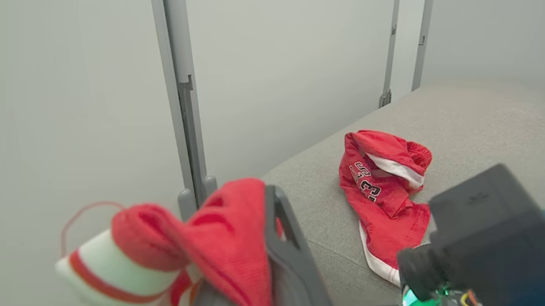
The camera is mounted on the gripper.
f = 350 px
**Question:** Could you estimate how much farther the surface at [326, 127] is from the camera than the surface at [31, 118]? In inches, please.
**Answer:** 29.5

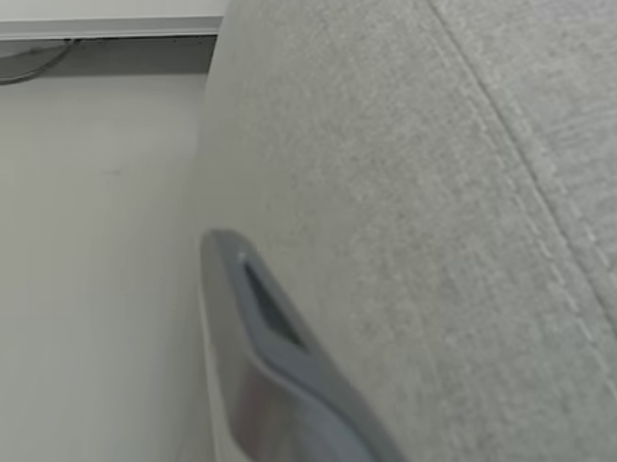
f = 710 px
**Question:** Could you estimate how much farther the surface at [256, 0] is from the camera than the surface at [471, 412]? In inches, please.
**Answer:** 6.4

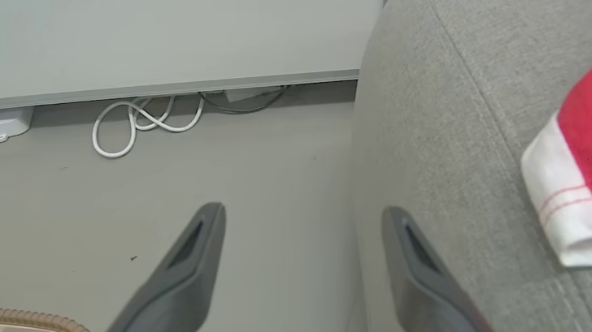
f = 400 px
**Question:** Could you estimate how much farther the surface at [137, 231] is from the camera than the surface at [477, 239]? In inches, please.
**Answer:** 16.2

